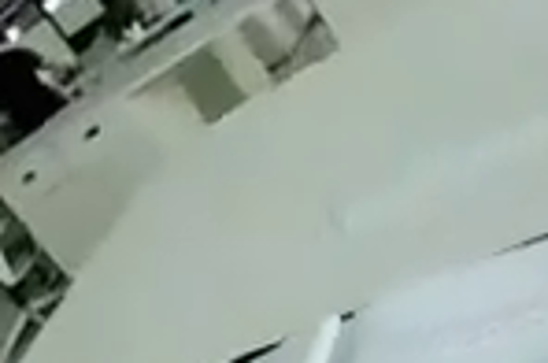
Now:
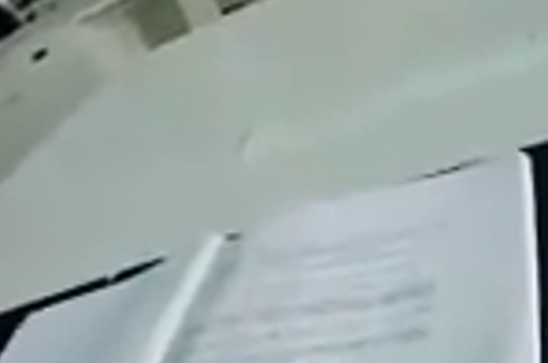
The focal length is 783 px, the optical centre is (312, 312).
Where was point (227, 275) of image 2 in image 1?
[352, 361]
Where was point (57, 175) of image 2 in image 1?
[142, 262]
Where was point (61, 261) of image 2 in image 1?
[165, 351]
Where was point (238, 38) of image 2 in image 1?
[303, 104]
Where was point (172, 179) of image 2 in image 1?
[266, 258]
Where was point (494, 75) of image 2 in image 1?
out of view
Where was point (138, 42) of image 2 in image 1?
[195, 113]
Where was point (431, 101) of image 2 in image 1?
[520, 158]
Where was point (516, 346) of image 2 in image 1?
out of view
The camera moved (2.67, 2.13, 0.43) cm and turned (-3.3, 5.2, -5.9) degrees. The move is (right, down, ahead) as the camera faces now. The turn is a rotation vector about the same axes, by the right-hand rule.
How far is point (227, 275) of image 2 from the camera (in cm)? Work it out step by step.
In image 1: (352, 361)
Lens distortion: small
With the camera's turn undone = (352, 361) rotated by (3.3, -5.2, 5.9) degrees = (278, 316)
Disparity in x = 278 − 227 = 51 px
Pixels from centre = 278 − 312 = -34 px
Depth = (focal length × move right − pixels from centre × move ahead) ÷ disparity = (783 × 2.67 − (-34) × 0.43) ÷ 51 = (2090.61 − (-14.62)) ÷ 51 = 2105.23 ÷ 51 = 41.3 cm
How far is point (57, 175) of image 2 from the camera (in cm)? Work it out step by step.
In image 1: (142, 262)
Lens distortion: too large to triangulate
Estimated depth ≈ 84.4 cm
